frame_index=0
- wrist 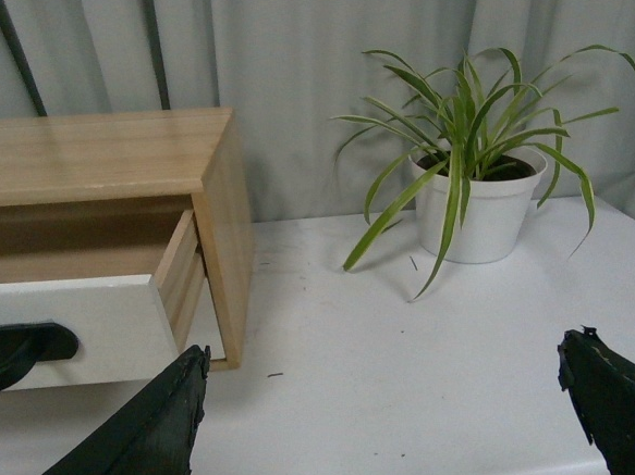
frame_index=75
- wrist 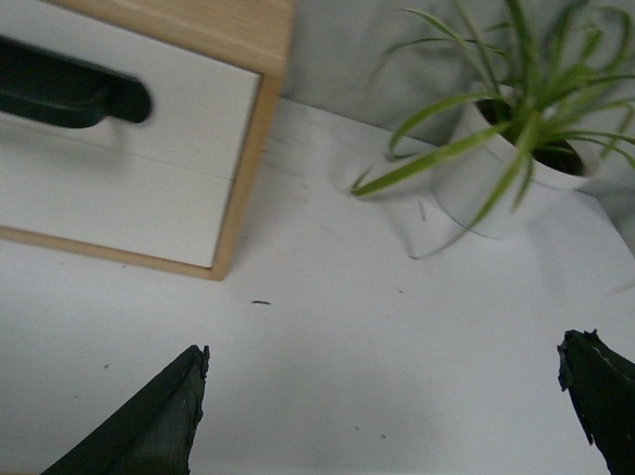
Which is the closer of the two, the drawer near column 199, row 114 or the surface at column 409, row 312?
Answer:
The drawer near column 199, row 114
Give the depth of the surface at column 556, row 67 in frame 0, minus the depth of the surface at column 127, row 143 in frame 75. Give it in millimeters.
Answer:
345 mm
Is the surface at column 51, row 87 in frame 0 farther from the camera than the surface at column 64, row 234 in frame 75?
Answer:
Yes
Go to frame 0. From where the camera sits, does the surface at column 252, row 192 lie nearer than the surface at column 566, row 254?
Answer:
No
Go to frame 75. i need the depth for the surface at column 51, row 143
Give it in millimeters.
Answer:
~271 mm
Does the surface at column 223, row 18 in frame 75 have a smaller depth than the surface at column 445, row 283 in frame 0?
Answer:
Yes
